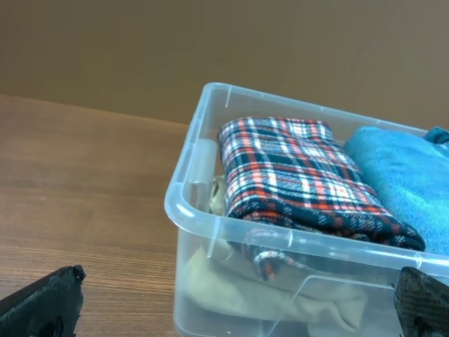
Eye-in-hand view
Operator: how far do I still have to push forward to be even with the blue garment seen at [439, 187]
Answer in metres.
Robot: Close to 0.211 m.
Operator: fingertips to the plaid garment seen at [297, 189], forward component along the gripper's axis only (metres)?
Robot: About 0.152 m along the axis.
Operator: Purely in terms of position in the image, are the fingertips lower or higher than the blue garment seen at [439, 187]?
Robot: The fingertips are lower in the image.
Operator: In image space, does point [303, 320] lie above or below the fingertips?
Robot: Point [303, 320] appears below the fingertips in the shot.
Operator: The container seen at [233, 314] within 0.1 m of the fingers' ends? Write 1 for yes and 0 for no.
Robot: 0
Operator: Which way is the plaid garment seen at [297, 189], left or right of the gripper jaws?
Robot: Easy: right.
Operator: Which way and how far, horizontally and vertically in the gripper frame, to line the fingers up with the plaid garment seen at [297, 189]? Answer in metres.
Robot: The gripper should go 0.044 m right and 0.055 m down.
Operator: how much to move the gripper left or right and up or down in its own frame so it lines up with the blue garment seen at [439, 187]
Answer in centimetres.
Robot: The sideways and vertical offset from the gripper's axis to the blue garment seen at [439, 187] is 19.8 cm right and 8.7 cm down.
